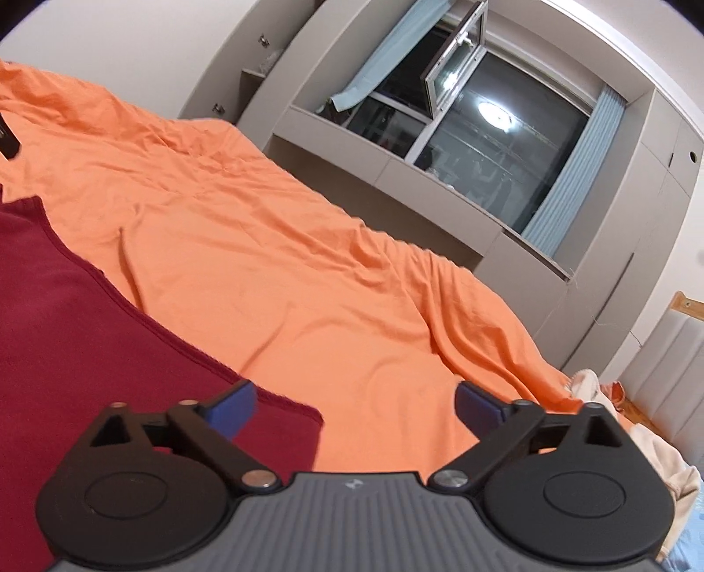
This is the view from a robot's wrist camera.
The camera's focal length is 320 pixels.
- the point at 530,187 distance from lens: 2.21 metres
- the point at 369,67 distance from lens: 1.83 metres
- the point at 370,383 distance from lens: 0.38 metres
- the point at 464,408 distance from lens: 0.12 metres
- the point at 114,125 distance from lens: 0.60 metres
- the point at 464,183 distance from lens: 2.31 metres
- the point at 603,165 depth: 1.60 metres
